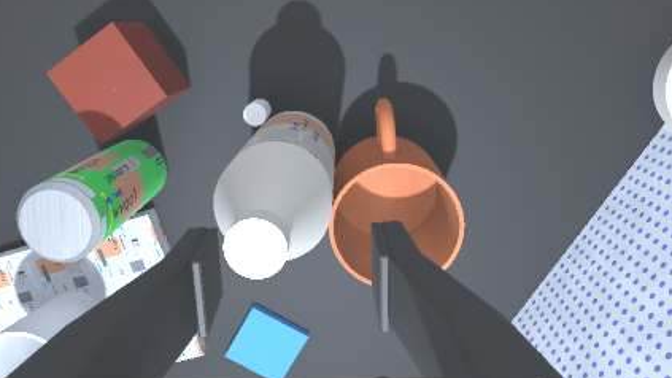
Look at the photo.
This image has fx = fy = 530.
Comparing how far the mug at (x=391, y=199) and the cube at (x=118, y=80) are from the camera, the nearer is the cube.
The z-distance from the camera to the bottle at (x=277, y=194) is 272mm.
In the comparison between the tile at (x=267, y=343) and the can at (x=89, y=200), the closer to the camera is the can.
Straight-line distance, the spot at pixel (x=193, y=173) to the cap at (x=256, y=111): 87mm.
